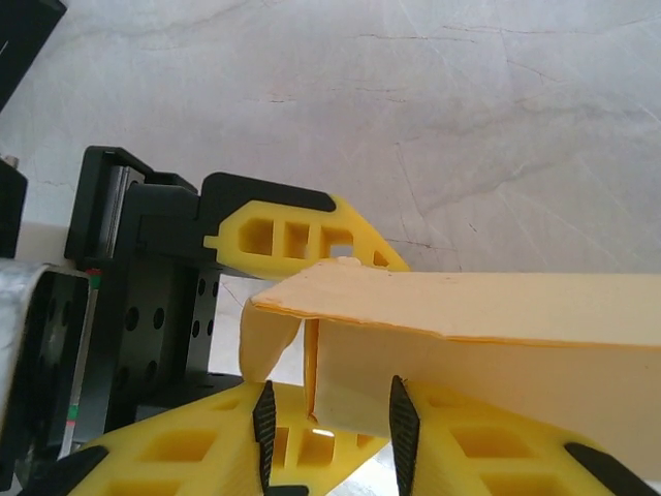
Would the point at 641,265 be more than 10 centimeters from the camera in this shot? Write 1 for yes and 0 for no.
1
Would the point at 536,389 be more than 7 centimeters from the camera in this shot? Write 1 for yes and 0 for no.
1
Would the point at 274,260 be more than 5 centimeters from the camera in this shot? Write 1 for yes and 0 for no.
1
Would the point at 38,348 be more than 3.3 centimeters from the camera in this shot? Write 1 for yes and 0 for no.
1
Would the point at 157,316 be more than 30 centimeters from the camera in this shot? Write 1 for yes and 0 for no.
0
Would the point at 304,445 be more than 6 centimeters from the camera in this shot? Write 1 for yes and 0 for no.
1
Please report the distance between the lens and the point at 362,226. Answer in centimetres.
12.1 centimeters
